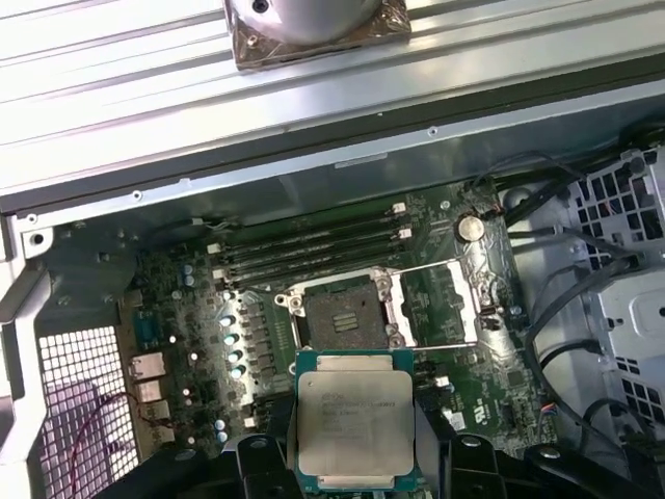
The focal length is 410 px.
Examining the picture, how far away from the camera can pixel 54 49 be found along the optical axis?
37.4cm

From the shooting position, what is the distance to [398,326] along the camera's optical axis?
0.320 metres

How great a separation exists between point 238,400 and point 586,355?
28.5cm

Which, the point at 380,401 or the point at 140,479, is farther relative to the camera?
the point at 380,401

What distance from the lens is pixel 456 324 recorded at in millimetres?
326

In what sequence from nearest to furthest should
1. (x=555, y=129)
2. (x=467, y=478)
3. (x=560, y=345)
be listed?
(x=467, y=478), (x=555, y=129), (x=560, y=345)

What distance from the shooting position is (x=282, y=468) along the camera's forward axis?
0.098 m

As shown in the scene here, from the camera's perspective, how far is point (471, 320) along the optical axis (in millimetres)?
326

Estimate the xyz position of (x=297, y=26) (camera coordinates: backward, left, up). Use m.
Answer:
(-0.342, 0.027, 0.190)

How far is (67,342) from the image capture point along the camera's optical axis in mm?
243

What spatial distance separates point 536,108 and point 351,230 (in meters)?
0.171

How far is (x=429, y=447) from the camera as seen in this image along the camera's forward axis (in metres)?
0.128

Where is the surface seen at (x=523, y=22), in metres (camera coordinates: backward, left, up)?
(-0.367, -0.174, 0.208)

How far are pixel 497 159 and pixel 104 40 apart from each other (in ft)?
1.184

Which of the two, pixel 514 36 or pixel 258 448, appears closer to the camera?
pixel 258 448

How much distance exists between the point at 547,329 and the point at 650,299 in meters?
0.100

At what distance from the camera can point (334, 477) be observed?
0.152 meters

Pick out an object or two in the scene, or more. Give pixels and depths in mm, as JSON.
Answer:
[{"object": "cpu cover", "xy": [436, 303], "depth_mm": 328}]
